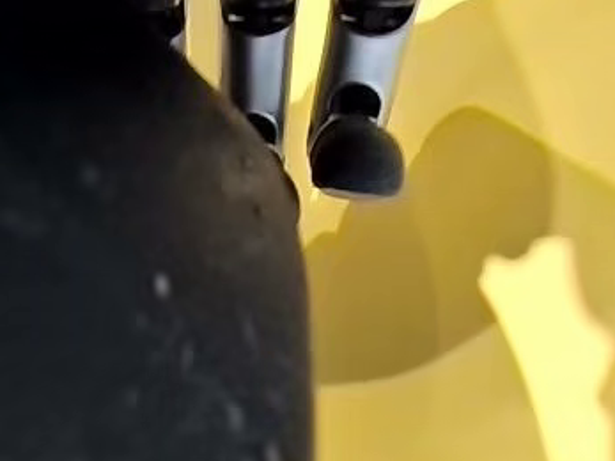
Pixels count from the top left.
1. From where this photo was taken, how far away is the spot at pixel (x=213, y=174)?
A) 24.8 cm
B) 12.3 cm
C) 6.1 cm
C) 6.1 cm
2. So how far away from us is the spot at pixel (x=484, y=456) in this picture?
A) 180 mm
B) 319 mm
A) 180 mm
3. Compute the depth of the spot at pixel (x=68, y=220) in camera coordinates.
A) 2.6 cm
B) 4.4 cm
B) 4.4 cm
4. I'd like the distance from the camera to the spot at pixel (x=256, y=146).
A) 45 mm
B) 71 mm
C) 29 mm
B) 71 mm
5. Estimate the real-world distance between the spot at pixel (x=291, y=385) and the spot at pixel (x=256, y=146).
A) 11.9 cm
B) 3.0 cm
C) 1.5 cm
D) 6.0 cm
B) 3.0 cm
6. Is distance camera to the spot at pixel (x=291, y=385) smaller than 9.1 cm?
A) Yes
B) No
A) Yes
